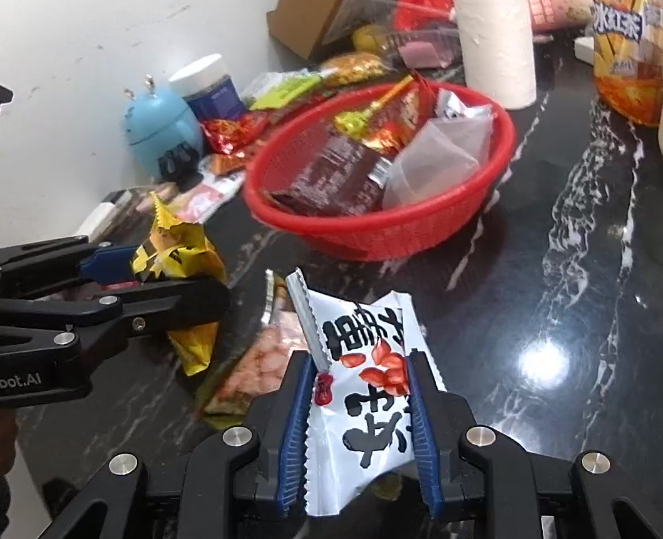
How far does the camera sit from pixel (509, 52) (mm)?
284 millimeters.

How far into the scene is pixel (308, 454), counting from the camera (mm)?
99 millimeters.

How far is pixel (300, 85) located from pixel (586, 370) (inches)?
16.1 inches.

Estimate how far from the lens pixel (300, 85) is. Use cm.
41.7 centimeters.

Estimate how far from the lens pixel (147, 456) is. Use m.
0.196 meters.

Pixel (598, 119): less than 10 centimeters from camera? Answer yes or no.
No.

